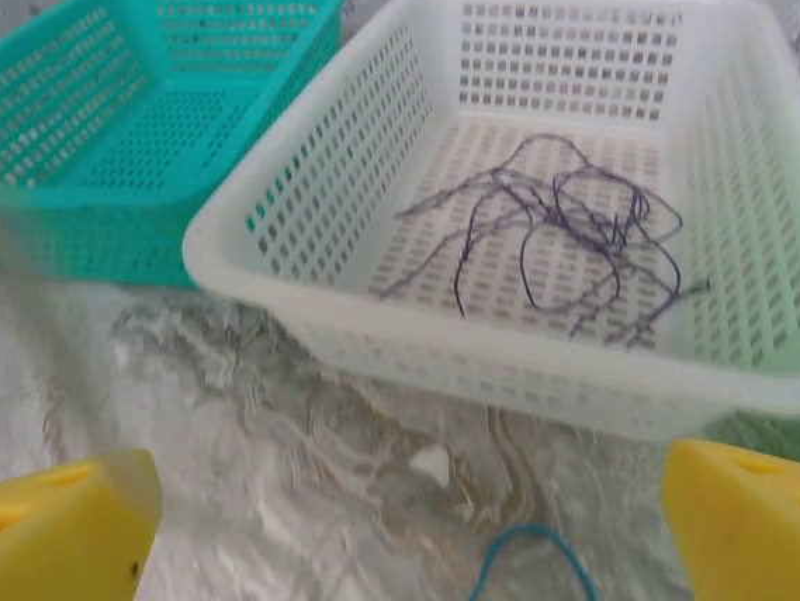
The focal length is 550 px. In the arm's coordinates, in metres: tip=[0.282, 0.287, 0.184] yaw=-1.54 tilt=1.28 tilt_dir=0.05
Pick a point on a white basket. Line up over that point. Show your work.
White basket: at (675, 86)
Spot straight below the gripper: below the picture
Offset right in the picture: about 0.200 m
Offset up in the picture: about 0.351 m
Picture right, in the arm's axes = (cos(yaw), sin(yaw)) = (cos(-1.54), sin(-1.54)) = (0.031, -1.000)
Picture up, in the arm's axes = (-sin(yaw), cos(yaw)) = (1.000, 0.031)
Move = offset right * picture right + offset up * picture up = 0.200 * (0.031, -1.000) + 0.351 * (1.000, 0.031) = (0.357, -0.189) m
Target = tip + move = (0.282, 0.287) + (0.357, -0.189) = (0.639, 0.098) m
Length of the move = sqrt(0.357^2 + (-0.189)^2) = 0.404 m
Lined up to begin with (within 0.02 m)? 0.404 >= 0.02, so no
